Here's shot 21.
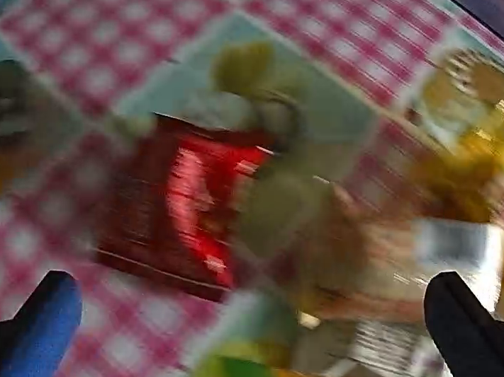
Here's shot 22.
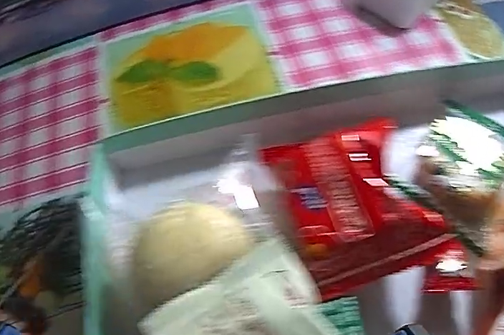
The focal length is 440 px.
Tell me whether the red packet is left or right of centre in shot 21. left
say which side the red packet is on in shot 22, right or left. right
